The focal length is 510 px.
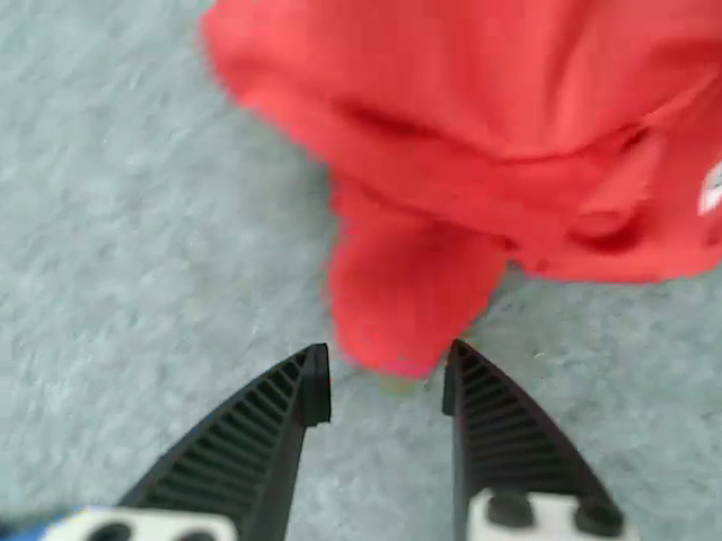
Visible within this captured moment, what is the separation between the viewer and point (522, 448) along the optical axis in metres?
0.091

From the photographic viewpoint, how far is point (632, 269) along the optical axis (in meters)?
0.190

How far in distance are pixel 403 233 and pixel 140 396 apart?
5.83 inches

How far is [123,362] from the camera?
0.244 metres

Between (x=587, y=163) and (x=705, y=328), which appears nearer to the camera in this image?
(x=587, y=163)

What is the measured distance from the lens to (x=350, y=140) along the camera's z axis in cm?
19.3

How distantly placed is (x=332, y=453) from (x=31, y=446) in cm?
15.2

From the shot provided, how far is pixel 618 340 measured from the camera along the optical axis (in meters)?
0.206

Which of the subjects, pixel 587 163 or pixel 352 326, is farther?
pixel 352 326

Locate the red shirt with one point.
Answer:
(451, 135)

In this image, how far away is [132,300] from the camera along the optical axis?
0.244 meters

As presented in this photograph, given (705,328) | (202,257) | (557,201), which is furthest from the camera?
(202,257)

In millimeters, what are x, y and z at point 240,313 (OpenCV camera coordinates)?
(-54, 20, 234)

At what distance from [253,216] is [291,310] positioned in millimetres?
47

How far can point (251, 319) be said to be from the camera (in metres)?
0.233

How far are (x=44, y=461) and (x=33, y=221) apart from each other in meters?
0.118

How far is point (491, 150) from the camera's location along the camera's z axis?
0.604 ft

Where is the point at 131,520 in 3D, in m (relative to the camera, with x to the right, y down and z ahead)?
(-0.033, 0.036, 0.073)
